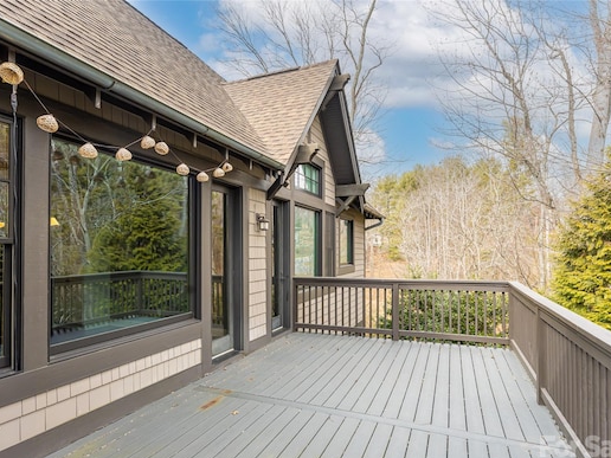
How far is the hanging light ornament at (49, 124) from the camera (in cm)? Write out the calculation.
Edge pixels: (36, 123), (58, 123)
Physical size ≈ 13.6 cm
Apparent size = 58 − 36 = 22 px
Focal length ≈ 390 px
Distance = focal length × physical size / apparent size = 390 × 13.6 / 22 = 241.1 cm
